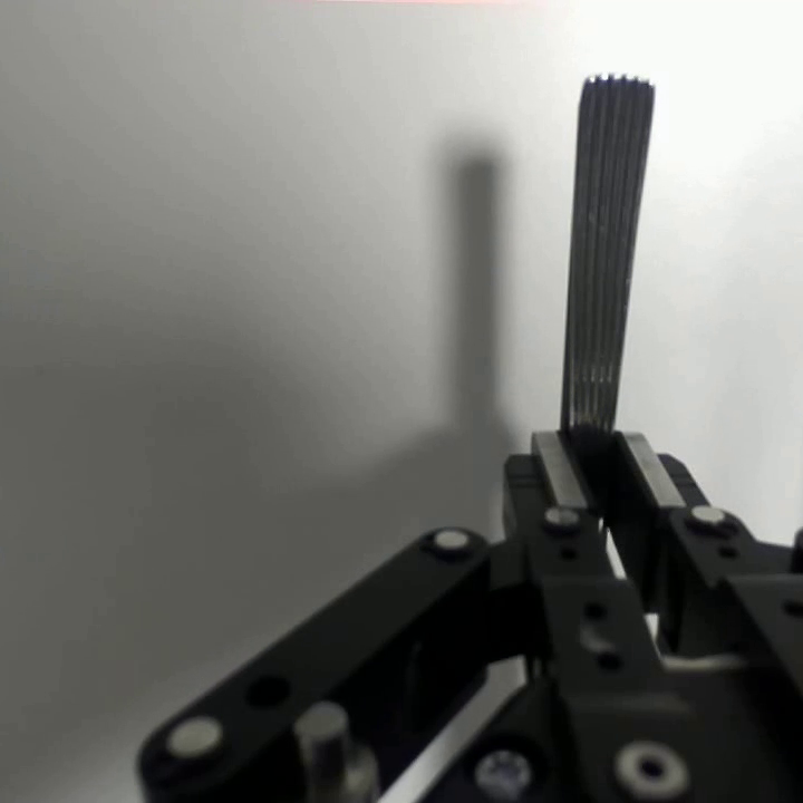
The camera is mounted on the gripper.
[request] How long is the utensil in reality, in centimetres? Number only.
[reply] 7
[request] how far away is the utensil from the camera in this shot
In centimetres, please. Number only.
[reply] 15
